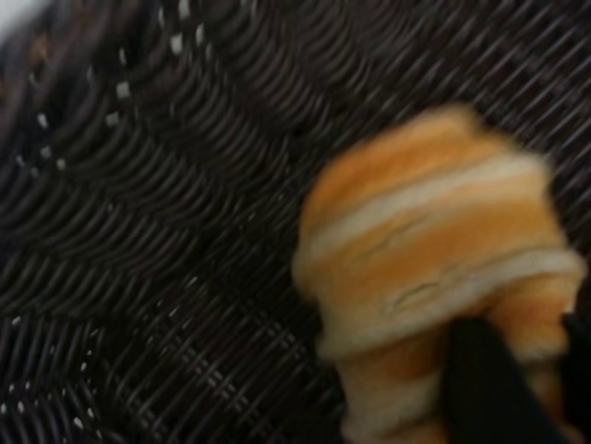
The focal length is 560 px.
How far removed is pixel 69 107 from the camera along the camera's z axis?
0.221m

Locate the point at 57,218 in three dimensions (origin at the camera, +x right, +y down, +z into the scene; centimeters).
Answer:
(-9.3, -0.4, 21.8)

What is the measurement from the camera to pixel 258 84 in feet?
0.780

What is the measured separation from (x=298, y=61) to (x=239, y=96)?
3.2cm

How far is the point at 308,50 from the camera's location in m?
0.247

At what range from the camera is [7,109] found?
0.217 m

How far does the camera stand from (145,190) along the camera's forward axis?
22.8cm

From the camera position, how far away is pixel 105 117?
0.223 meters

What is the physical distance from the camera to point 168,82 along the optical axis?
0.734 feet

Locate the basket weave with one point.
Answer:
[139, 232]

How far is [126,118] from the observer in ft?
0.735

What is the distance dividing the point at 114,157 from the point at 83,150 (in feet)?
0.039

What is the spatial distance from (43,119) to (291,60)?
4.02 inches

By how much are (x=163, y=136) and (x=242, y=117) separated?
33mm

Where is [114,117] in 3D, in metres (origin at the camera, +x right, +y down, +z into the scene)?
(-0.074, -0.044, 0.223)

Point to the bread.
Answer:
(434, 240)
